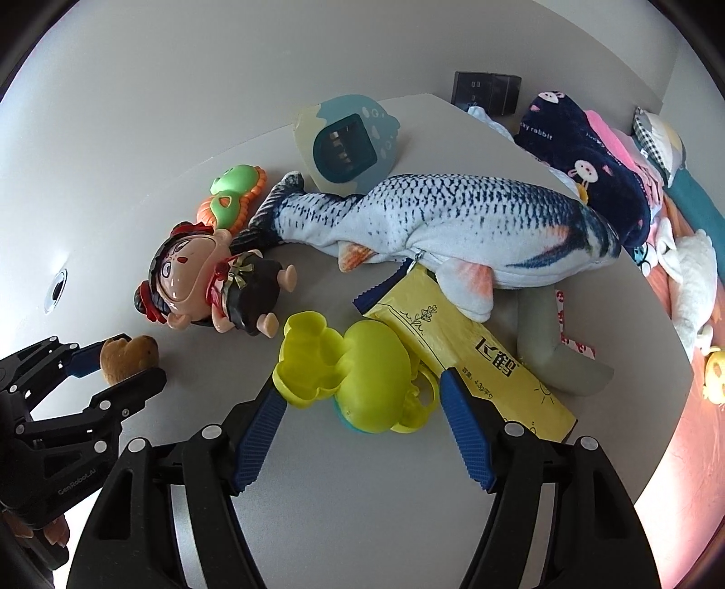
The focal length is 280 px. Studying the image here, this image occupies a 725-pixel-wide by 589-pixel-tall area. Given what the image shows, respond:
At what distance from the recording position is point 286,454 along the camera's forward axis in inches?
4.92

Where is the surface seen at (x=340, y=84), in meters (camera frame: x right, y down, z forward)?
(-0.027, -0.265, 0.256)

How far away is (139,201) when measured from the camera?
0.758ft

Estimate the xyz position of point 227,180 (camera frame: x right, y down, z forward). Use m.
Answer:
(-0.107, -0.098, 0.184)

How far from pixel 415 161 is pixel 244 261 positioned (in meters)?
0.179

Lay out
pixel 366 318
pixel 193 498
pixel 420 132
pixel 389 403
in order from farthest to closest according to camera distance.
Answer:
pixel 420 132 → pixel 366 318 → pixel 389 403 → pixel 193 498

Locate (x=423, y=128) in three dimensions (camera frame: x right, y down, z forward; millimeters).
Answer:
(66, -194, 256)

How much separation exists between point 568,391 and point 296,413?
0.154 meters

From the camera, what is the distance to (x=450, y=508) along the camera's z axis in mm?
109

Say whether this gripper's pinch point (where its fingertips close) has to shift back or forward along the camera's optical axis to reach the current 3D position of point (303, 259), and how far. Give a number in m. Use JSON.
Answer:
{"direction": "forward", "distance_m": 0.048}

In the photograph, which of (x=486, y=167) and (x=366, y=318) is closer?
(x=366, y=318)

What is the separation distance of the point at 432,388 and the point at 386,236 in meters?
0.082

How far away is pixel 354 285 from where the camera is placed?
16.7 centimetres

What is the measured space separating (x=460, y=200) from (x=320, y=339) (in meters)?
0.094

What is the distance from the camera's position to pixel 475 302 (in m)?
0.122

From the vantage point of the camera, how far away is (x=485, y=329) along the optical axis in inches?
5.47

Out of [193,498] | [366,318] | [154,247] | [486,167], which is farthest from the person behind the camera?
[486,167]

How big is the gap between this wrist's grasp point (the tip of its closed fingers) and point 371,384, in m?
0.021

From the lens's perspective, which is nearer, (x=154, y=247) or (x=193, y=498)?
(x=193, y=498)

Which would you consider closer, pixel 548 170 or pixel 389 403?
pixel 389 403

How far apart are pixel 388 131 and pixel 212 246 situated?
0.167m

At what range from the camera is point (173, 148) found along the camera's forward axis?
0.218 metres

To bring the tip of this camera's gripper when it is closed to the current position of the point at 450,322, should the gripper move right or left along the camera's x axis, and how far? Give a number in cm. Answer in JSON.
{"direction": "right", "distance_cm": 4.1}

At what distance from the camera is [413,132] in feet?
0.822

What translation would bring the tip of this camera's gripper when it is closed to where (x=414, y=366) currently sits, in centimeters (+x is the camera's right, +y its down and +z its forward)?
(2.4, -0.7, 0.2)

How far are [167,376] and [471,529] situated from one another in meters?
0.201

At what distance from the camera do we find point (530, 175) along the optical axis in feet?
0.722
